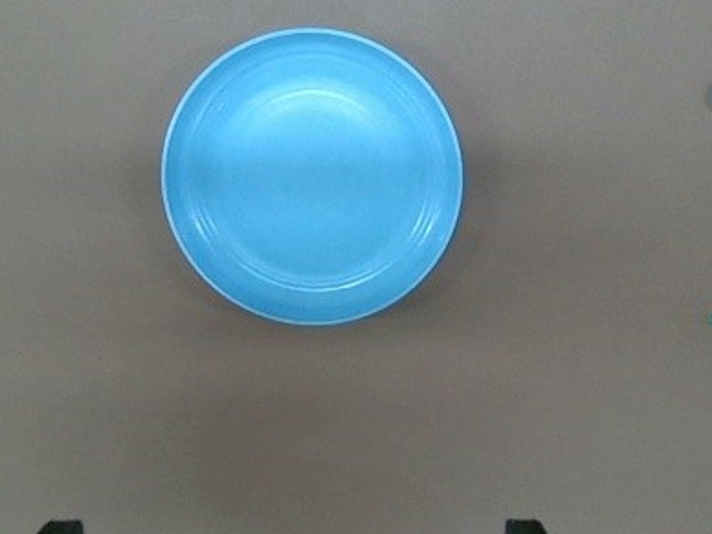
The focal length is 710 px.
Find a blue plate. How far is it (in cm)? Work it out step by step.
Pixel: (312, 162)
Endpoints: (162, 176), (461, 176)
Span in pixels = 461 - 162 = 299 px
Actual span ≈ 19.8 cm
Distance = focal length * actual span / span in pixels = 710 * 19.8 / 299 = 47.0 cm
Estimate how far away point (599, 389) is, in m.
0.539
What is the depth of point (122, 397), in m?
0.541
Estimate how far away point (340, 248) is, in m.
0.500
